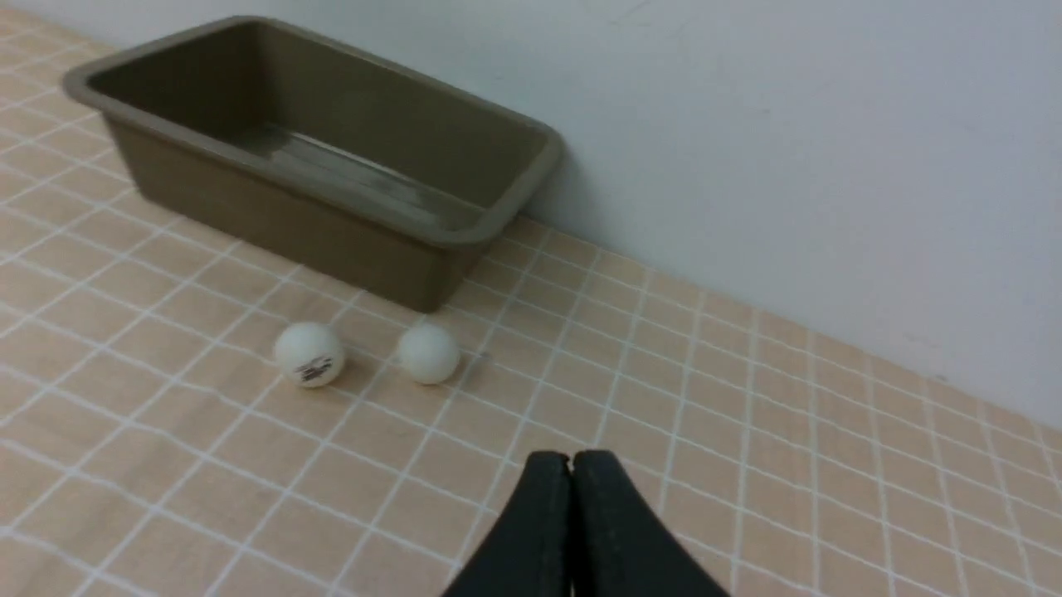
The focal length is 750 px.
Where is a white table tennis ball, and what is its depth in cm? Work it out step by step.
Position in the image: (308, 349)
Edges: (285, 330), (334, 378)
Size in pixels = sqrt((334 - 285)^2 + (378 - 330)^2) = 69 px
Real size ≈ 4.0 cm
Distance = focal length * real size / size in pixels = 750 * 4.0 / 69 = 43.5 cm
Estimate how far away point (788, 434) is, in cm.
53.6
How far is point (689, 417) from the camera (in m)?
0.522
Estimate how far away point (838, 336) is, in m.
0.652
